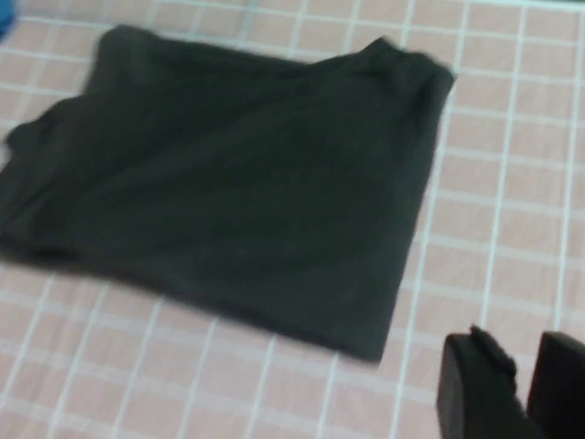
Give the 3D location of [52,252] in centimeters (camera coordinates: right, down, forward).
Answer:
(-19.0, 2.6, 44.3)

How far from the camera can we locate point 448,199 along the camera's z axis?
427 millimetres

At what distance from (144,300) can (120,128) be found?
0.146m

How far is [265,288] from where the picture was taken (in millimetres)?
393

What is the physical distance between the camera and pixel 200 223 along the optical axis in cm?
41.5

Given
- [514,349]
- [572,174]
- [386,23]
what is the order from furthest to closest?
[386,23], [572,174], [514,349]

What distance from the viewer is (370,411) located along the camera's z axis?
0.379 metres

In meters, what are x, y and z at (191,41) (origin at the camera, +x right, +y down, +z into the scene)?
(-0.093, -0.163, 0.514)

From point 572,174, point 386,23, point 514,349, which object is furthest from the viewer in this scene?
point 386,23

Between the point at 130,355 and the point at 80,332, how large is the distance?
47mm

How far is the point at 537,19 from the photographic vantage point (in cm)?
47.5

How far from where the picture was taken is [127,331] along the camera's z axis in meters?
0.428

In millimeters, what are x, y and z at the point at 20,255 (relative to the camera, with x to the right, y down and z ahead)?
(-227, 30, 467)

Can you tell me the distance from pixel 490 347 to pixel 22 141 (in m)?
0.485

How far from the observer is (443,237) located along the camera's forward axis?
417 millimetres

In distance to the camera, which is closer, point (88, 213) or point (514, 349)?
point (514, 349)

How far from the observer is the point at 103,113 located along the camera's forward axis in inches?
18.82

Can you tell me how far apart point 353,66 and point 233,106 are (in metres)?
0.103

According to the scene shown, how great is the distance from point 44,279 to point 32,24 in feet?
0.891

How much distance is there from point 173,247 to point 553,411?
33.8 cm

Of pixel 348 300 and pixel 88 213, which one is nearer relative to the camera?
pixel 348 300

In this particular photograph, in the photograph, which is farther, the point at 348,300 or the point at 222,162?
the point at 222,162

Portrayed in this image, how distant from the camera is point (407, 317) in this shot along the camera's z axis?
398 millimetres
